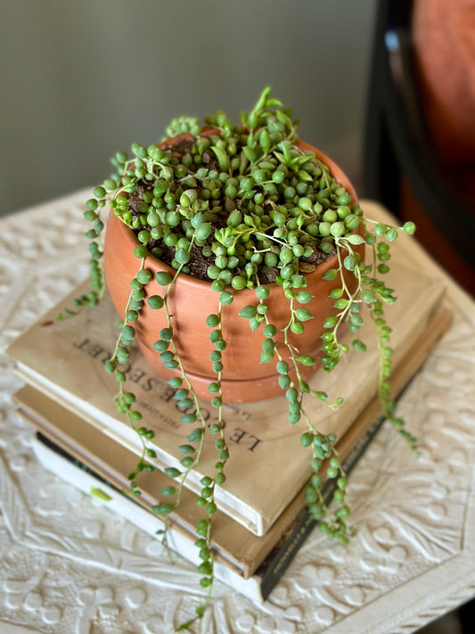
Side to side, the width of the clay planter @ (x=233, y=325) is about 147 mm.
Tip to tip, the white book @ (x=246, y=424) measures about 236 mm.
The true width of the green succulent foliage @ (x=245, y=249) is 198 mm.
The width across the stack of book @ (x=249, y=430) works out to 185 mm.
